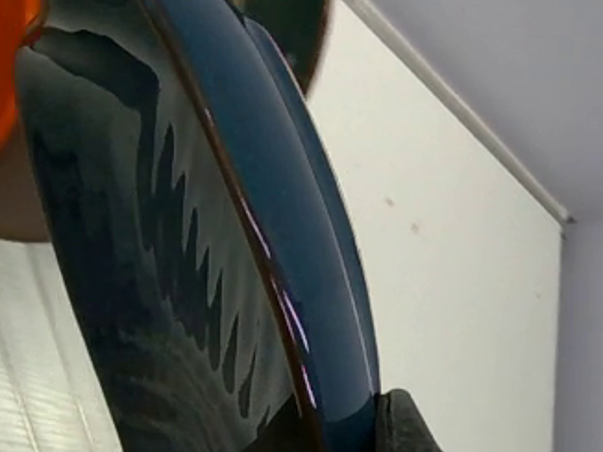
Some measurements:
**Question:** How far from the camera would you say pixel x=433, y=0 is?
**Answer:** 0.712 m

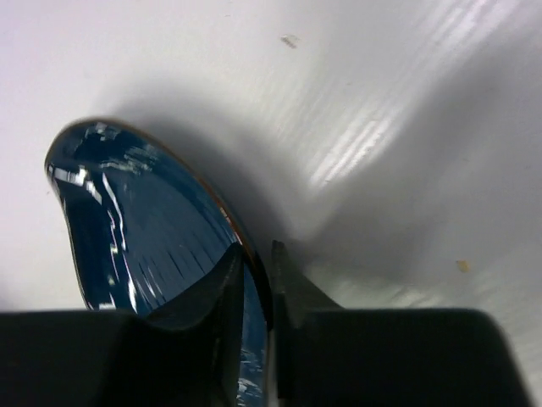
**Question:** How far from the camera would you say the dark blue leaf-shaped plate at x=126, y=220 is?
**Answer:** 0.191 m

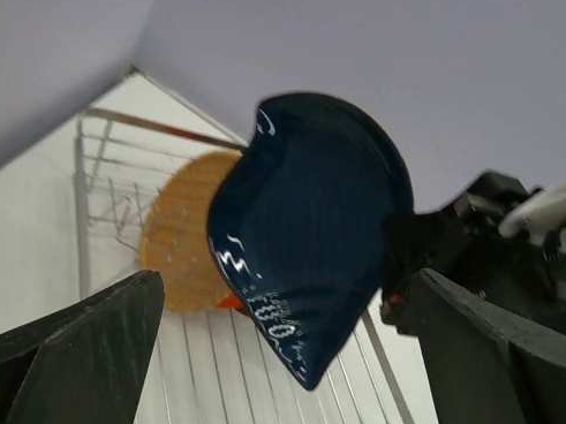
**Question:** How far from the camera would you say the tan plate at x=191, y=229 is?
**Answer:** 0.485 m

